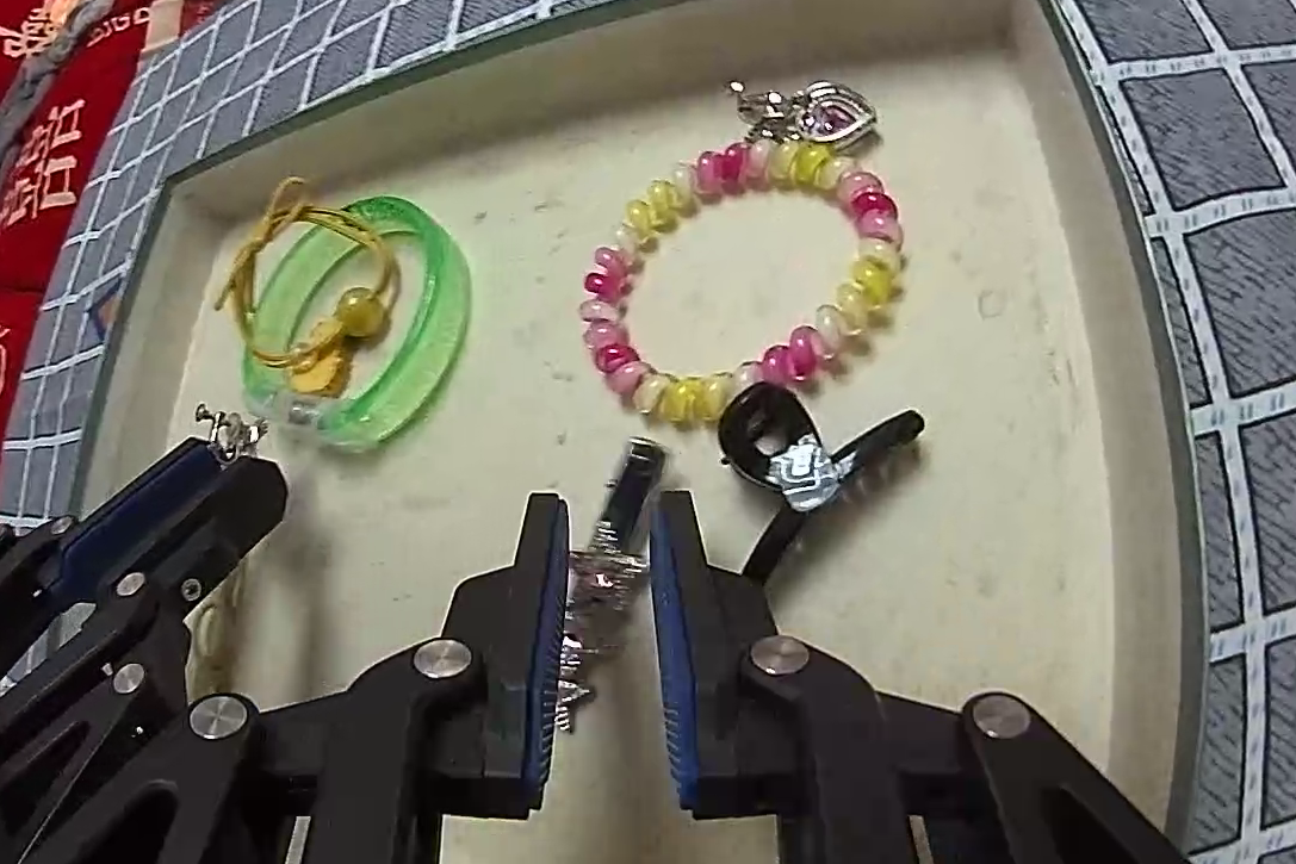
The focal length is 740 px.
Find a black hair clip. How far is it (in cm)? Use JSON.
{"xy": [771, 442], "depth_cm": 12.4}
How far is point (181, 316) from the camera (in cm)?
24.6
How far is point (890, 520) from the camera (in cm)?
12.5
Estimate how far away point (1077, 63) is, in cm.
10.8
